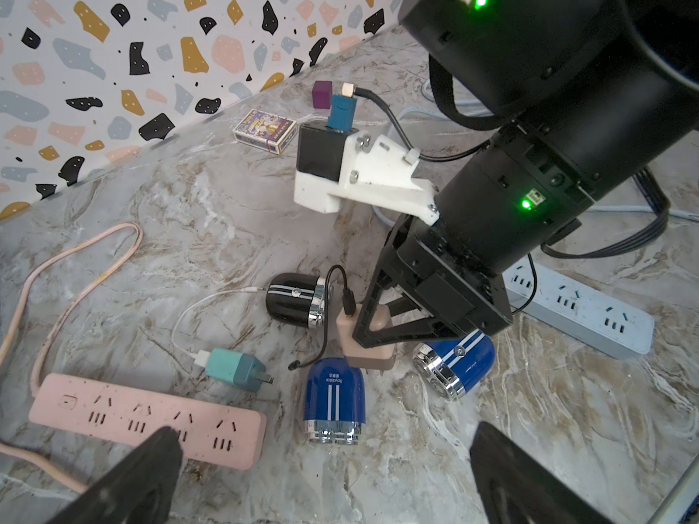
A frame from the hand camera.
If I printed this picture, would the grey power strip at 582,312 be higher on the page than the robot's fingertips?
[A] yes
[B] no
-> A
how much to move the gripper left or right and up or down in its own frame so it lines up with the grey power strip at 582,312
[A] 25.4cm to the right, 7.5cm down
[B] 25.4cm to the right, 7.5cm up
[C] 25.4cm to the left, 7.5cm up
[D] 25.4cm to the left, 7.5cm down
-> A
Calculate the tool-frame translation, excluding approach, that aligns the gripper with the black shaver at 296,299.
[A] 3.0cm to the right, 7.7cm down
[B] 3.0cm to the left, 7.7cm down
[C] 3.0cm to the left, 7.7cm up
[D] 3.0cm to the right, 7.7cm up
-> B
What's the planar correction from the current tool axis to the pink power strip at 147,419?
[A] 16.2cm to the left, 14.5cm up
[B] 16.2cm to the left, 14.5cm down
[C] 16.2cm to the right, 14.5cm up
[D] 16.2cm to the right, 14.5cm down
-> B
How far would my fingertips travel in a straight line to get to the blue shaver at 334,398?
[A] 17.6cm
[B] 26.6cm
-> A
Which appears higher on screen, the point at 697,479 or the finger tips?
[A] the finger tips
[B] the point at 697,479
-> A
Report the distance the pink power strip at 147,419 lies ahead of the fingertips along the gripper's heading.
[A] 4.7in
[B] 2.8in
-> A
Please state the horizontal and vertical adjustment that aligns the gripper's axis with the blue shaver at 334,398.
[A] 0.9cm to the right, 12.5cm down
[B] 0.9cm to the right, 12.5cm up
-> A
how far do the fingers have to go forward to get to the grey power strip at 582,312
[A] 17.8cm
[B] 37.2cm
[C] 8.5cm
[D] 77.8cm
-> A
